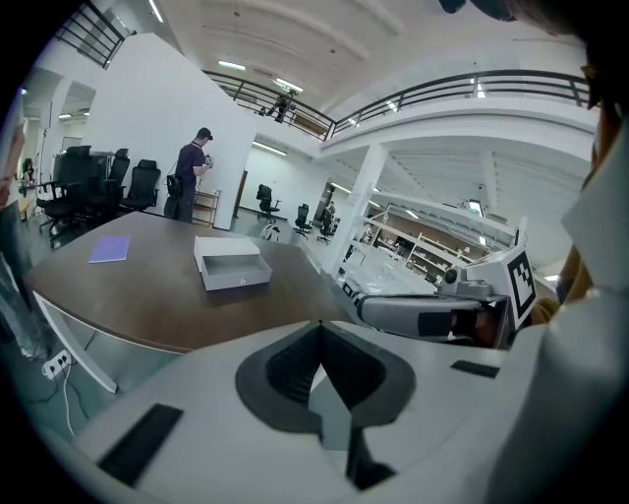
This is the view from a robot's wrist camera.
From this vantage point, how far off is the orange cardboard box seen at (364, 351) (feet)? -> not in this picture
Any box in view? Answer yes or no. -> yes
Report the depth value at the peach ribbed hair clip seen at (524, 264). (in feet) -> no peach ribbed hair clip in this image
